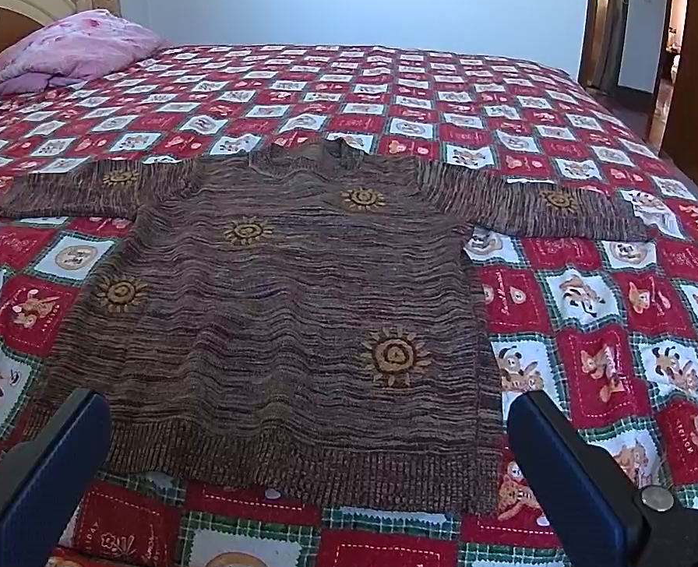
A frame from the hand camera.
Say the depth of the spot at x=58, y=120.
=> About 33.7 in.
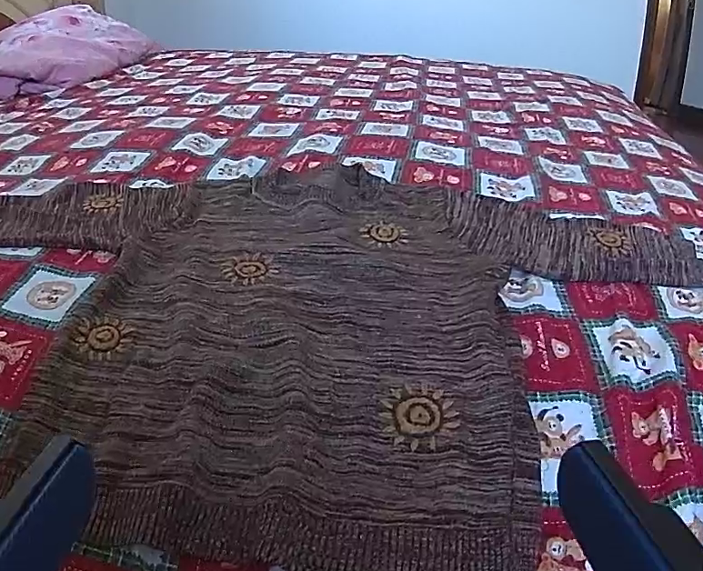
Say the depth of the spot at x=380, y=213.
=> About 24.0 in.
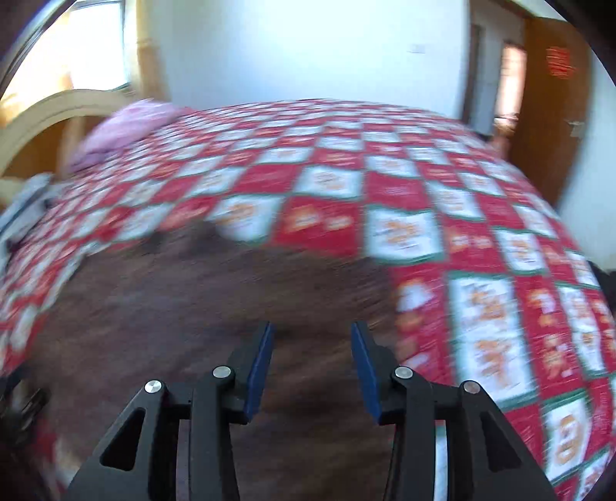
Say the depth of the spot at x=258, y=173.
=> About 13.3 in.
